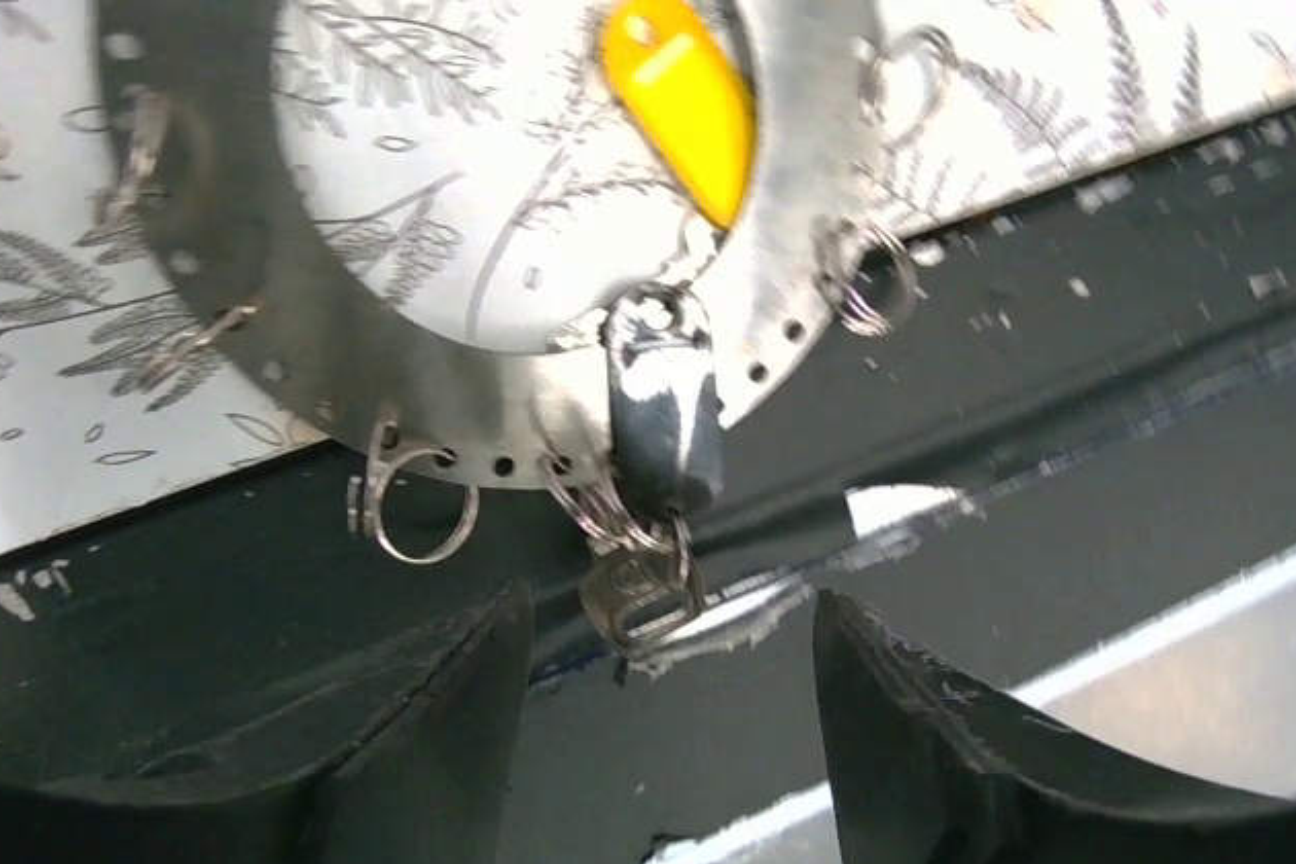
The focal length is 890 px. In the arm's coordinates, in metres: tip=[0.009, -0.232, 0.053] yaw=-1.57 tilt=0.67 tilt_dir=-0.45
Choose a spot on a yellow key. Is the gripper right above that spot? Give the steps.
Yellow key: pixel (673, 81)
Where the gripper would land: (614, 549)
Offset right in the picture ~ 0.015 m
Offset up in the picture ~ 0.089 m
Picture right, in the arm's axes = (cos(yaw), sin(yaw)) = (cos(-1.57), sin(-1.57)) = (0.001, -1.000)
Picture up, in the arm's axes = (-sin(yaw), cos(yaw)) = (1.000, 0.001)
Move = offset right * picture right + offset up * picture up = 0.015 * (0.001, -1.000) + 0.089 * (1.000, 0.001) = (0.089, -0.015) m
Target = tip + move = (0.009, -0.232) + (0.089, -0.015) = (0.098, -0.247) m
Distance to move = sqrt(0.089**2 + (-0.015)**2) = 0.090 m
Lined up (within 0.02 m)? 0.090 >= 0.02, so no
